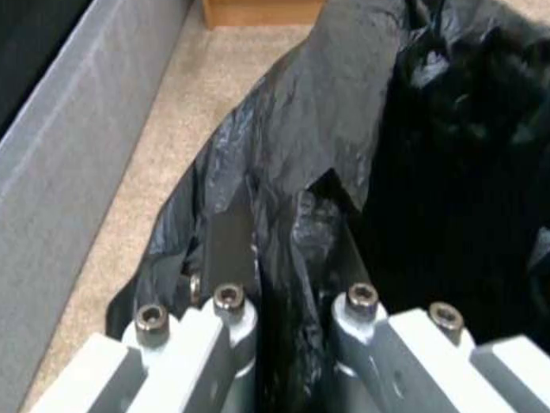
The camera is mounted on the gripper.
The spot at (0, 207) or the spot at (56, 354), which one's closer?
the spot at (0, 207)
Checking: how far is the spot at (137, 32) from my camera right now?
about 662mm
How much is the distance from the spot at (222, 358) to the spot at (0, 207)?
about 436mm
